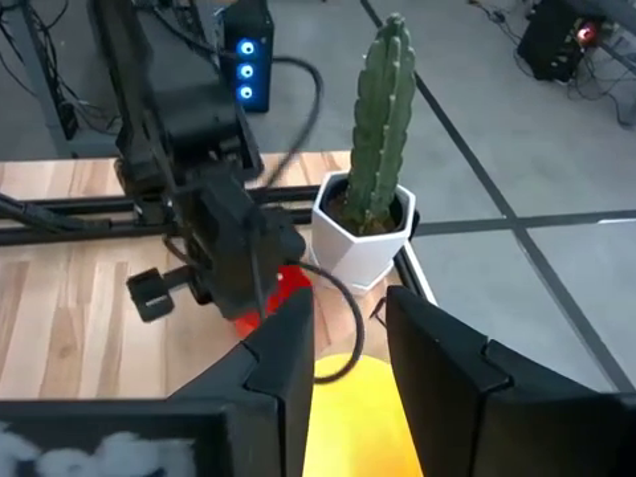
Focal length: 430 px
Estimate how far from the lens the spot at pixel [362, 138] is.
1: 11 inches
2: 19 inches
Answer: 2
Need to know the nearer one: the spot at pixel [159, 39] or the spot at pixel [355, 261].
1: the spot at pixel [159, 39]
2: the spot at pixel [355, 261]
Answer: 1
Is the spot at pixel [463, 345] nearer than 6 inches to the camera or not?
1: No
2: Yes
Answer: 2
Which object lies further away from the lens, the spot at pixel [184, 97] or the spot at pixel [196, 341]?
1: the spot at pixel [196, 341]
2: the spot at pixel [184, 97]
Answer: 1
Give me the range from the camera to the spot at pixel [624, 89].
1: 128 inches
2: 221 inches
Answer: 1
